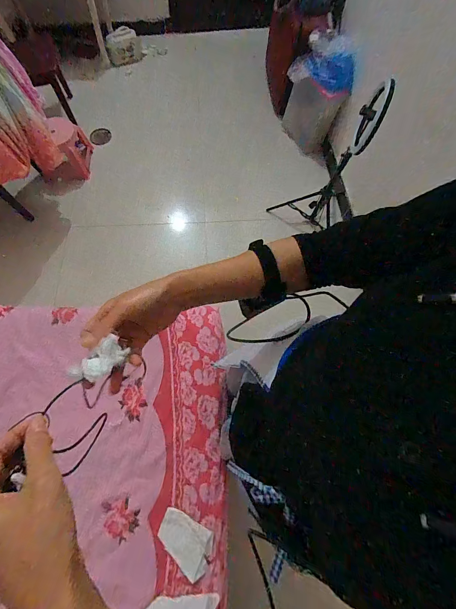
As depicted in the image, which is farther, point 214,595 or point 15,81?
point 15,81

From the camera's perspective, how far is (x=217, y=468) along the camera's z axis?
36.44 inches

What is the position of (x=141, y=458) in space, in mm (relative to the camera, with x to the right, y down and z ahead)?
(-266, 438, 922)

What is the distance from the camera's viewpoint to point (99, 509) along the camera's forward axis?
86.4cm

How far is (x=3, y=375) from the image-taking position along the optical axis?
94.3cm

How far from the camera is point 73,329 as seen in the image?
3.241 ft

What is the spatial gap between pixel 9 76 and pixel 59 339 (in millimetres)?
1097

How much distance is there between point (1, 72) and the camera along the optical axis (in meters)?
0.931

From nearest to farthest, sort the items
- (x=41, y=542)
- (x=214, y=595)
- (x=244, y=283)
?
1. (x=41, y=542)
2. (x=244, y=283)
3. (x=214, y=595)

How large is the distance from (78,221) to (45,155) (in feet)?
1.998

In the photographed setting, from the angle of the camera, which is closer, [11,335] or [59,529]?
[59,529]

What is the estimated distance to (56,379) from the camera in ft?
3.152

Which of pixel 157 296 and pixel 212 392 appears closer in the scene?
pixel 157 296

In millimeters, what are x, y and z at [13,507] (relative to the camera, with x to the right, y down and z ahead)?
(-159, 145, 223)

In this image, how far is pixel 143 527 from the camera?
0.879 meters

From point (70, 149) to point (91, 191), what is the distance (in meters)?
0.311

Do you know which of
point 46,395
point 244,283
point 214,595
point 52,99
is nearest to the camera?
point 244,283

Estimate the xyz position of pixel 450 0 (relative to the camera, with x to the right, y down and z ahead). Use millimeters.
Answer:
(269, -370, 337)

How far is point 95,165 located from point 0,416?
5.108ft

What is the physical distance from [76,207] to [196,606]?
6.288 feet

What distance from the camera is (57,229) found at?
5.691ft

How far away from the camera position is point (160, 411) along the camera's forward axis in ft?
3.092

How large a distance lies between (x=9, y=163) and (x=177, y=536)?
58.61 inches
